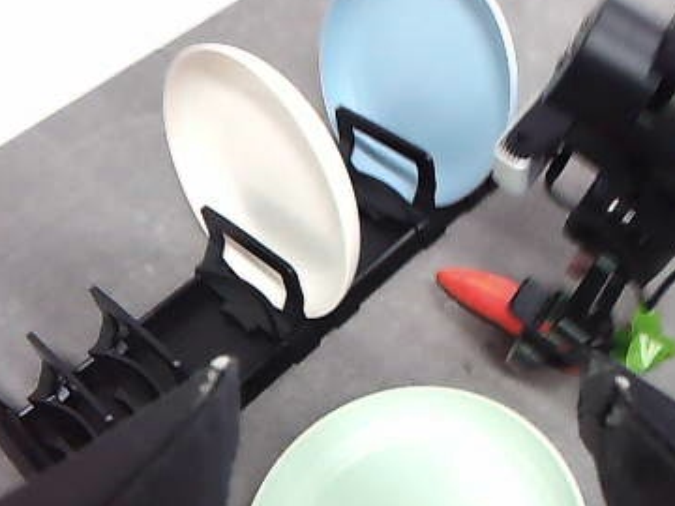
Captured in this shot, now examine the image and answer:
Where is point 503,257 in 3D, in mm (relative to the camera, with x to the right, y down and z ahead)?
(128, 4, 650)

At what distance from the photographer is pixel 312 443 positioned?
1.810ft

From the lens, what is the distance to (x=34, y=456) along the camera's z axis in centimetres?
53.8

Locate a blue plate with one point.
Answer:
[413, 51]

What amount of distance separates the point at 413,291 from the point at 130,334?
0.209 metres

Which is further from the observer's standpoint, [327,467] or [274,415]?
[274,415]

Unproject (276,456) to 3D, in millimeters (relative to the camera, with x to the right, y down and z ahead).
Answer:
(-40, 135, 579)

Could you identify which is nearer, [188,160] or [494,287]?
[494,287]

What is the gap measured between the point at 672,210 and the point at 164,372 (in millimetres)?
360

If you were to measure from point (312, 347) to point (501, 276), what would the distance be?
15.0cm

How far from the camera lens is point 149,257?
2.384ft

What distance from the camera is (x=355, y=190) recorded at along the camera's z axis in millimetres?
702

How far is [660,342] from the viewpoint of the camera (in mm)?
540

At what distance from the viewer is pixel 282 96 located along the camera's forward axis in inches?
20.15

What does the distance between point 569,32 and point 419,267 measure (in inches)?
12.67

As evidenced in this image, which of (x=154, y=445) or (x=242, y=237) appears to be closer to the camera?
(x=154, y=445)

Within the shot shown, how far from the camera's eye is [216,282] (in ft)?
2.178

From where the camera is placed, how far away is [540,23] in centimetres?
83.6
